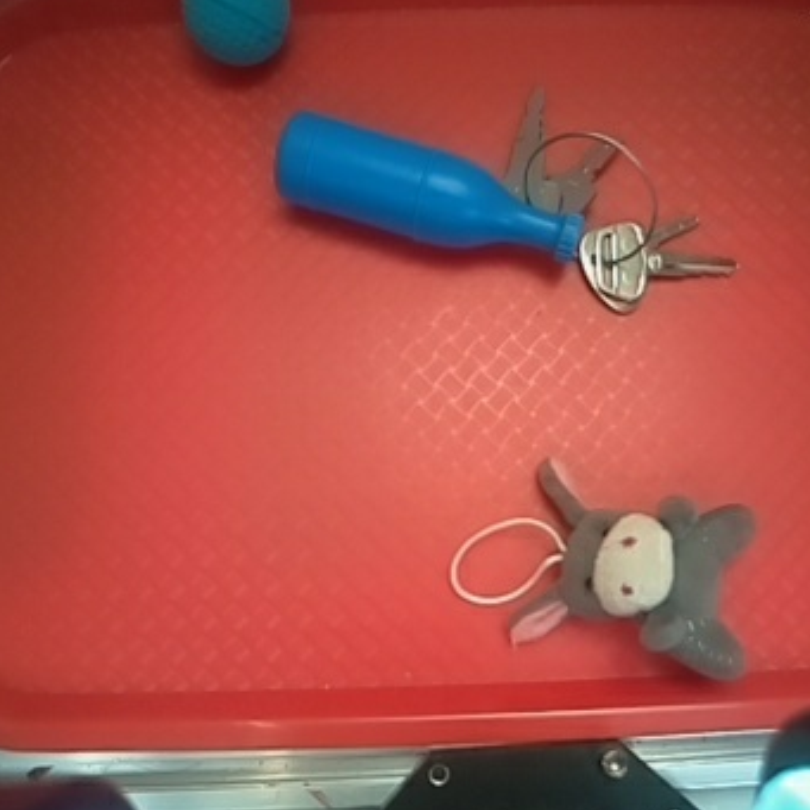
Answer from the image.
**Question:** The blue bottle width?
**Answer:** 0.034m

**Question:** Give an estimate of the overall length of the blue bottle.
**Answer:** 0.122m

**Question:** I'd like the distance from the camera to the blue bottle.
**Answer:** 0.300m

